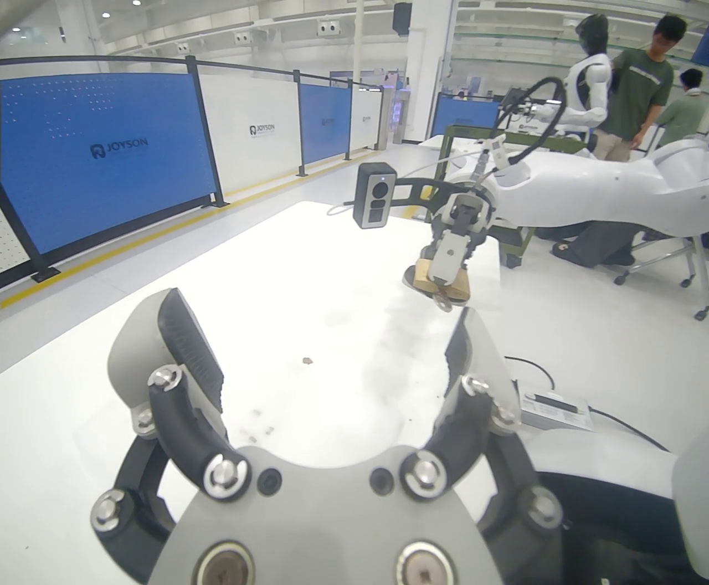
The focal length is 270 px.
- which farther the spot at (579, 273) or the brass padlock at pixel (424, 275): the spot at (579, 273)
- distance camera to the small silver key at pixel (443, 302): 22 cm
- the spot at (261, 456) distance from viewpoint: 6 cm
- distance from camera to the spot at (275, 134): 290 cm
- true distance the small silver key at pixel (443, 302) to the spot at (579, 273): 237 cm
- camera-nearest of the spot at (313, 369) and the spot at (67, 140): the spot at (313, 369)
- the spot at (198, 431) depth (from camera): 7 cm
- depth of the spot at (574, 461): 49 cm
